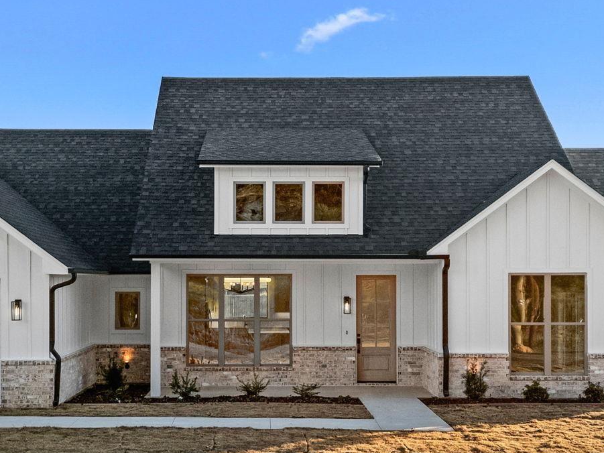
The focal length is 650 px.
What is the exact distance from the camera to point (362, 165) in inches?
556

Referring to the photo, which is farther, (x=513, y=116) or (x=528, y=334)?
(x=513, y=116)

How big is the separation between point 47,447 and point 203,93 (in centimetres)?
1102

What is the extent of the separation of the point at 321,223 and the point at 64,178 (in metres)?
7.37

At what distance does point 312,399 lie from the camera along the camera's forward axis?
506 inches

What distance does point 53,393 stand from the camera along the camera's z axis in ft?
39.3

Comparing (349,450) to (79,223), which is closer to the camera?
(349,450)

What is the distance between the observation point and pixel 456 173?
51.7 ft

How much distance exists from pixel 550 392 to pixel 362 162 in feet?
19.8

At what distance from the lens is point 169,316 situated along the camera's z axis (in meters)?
14.1

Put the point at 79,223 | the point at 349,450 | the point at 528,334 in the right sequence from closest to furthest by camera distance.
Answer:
the point at 349,450, the point at 528,334, the point at 79,223

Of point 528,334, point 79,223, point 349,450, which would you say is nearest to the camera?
point 349,450

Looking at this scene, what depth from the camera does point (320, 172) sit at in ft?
46.6

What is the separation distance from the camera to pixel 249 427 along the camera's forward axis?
10.3 m

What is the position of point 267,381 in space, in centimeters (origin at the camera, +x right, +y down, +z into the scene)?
(-78, 338, 1395)

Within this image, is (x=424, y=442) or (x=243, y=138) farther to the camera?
(x=243, y=138)

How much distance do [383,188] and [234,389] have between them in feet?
18.7

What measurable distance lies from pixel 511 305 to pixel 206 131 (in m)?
8.33

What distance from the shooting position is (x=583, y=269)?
1324 centimetres

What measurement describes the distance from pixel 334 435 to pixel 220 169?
21.3ft

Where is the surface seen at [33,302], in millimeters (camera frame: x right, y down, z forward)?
(-5085, 1433, 11966)

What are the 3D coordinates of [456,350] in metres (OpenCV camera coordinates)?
(3.08, 2.51, 13.11)

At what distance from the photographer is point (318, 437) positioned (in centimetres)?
959
